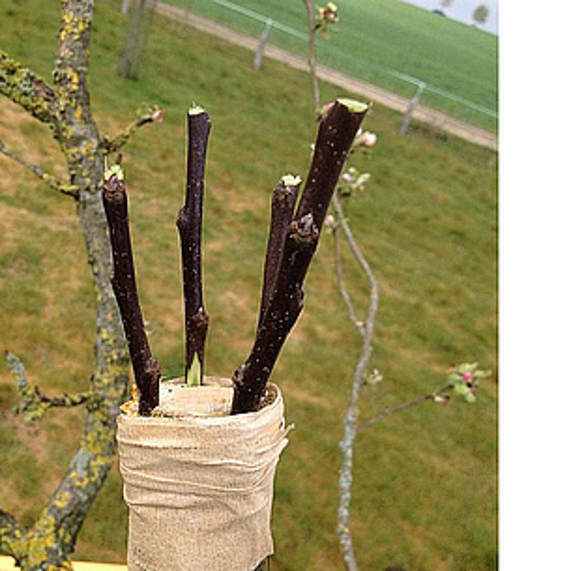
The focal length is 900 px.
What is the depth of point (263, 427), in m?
0.383
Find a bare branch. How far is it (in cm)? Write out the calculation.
Position in the image: (298, 253)
Edges: (242, 410), (347, 100)
Size in pixels = sqrt((347 - 242)^2 + (410 - 100)^2) = 327 px
True size ≈ 12.3 cm
Distance = focal length * true size / size in pixels = 900 * 12.3 / 327 = 33.9 cm
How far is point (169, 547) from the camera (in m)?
0.388
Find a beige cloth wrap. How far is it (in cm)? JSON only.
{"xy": [199, 483], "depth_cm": 38.4}
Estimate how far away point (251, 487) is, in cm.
39.0
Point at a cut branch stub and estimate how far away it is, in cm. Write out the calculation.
Position in the image: (193, 244)
Edges: (193, 384), (195, 107)
Size in pixels = sqrt((195 - 193)^2 + (384 - 107)^2) = 277 px
True size ≈ 12.0 cm
Distance = focal length * true size / size in pixels = 900 * 12.0 / 277 = 39.0 cm
